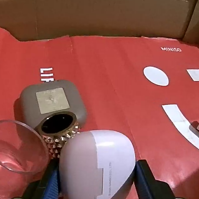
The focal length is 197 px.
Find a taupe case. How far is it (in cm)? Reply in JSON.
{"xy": [53, 106], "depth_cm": 14.4}
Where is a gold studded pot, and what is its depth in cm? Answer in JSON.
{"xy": [61, 131], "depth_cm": 12.7}
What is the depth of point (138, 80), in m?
0.202
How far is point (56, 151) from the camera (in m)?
0.123
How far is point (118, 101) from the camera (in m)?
0.180
